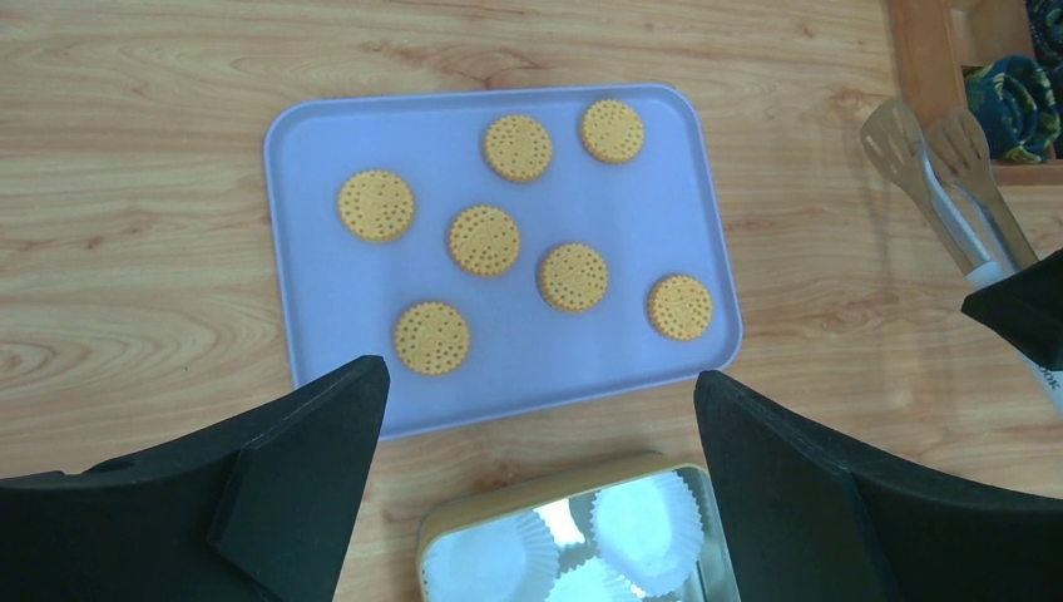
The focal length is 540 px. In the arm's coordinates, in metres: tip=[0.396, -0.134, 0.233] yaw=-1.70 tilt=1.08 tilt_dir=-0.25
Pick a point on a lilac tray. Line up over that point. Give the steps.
Lilac tray: at (552, 358)
Going straight down, the gripper lands at: (467, 395)
Error right in the picture ≈ 0.056 m
Error up in the picture ≈ 0.026 m
Picture right, in the arm's axes = (cos(yaw), sin(yaw)) = (cos(-1.70), sin(-1.70)) = (-0.129, -0.992)
Picture up, in the arm's axes = (-sin(yaw), cos(yaw)) = (0.992, -0.129)
Move = error right × picture right + error up × picture up = 0.056 × (-0.129, -0.992) + 0.026 × (0.992, -0.129) = (0.019, -0.059) m
New position = tip + move = (0.396, -0.134) + (0.019, -0.059) = (0.415, -0.193) m
Length of the move = √(0.019² + (-0.059)²) = 0.062 m
Already lined up (within 0.02 m)? 0.062 ≥ 0.02, so no
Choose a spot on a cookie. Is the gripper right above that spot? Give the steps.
Cookie: at (377, 207)
Going straight down, the gripper lands at: (467, 395)
Error right in the picture ≈ -0.065 m
Error up in the picture ≈ 0.119 m
Picture right, in the arm's axes = (cos(yaw), sin(yaw)) = (cos(-1.70), sin(-1.70)) = (-0.129, -0.992)
Picture up, in the arm's axes = (-sin(yaw), cos(yaw)) = (0.992, -0.129)
Move = error right × picture right + error up × picture up = -0.065 × (-0.129, -0.992) + 0.119 × (0.992, -0.129) = (0.126, 0.049) m
New position = tip + move = (0.396, -0.134) + (0.126, 0.049) = (0.522, -0.085) m
Length of the move = √(0.126² + 0.049²) = 0.135 m
Lined up (within 0.02 m)? 0.135 ≥ 0.02, so no
